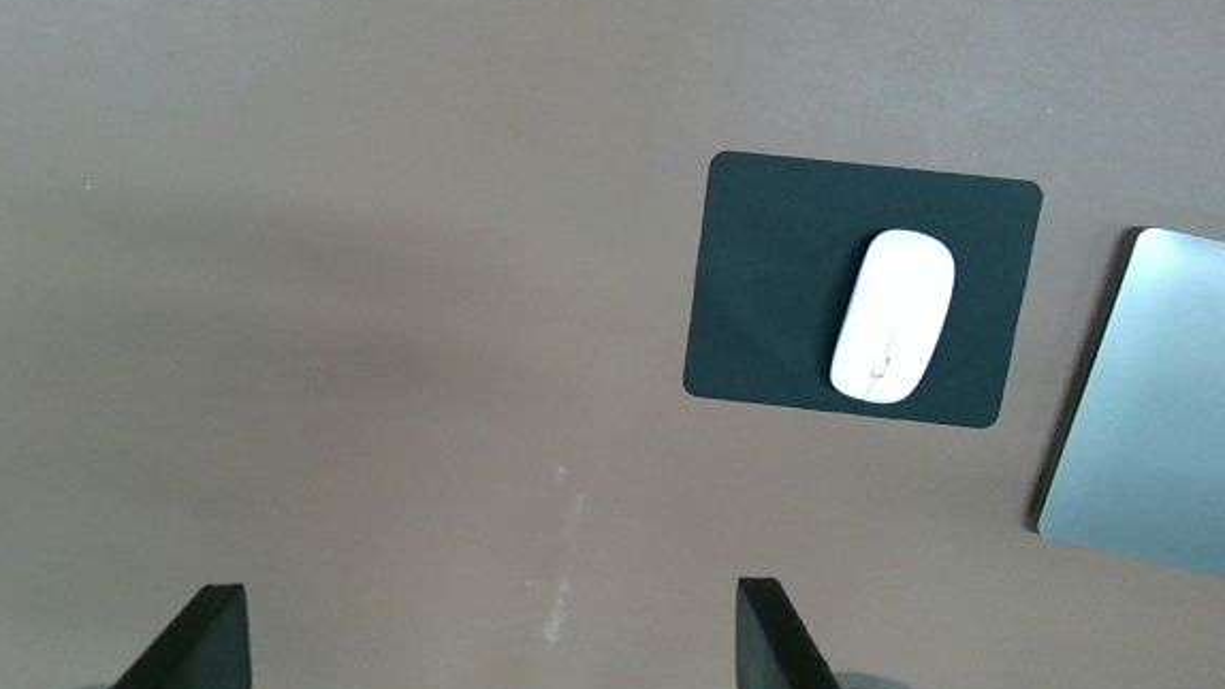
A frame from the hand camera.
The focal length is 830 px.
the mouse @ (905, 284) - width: 5.7 cm
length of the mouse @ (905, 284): 11.3 cm
